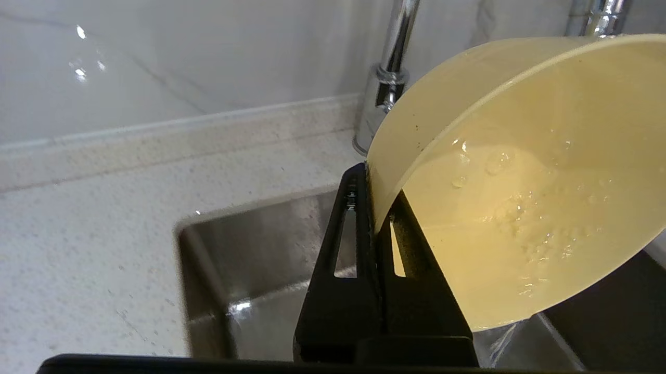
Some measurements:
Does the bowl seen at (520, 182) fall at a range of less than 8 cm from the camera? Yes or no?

no

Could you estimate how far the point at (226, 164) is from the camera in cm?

around 40.3 cm

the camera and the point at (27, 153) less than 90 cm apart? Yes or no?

yes

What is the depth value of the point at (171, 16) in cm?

around 35.2 cm

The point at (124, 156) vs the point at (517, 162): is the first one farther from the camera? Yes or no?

yes

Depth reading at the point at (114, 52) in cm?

around 35.5 cm

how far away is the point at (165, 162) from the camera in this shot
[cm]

around 40.1 cm

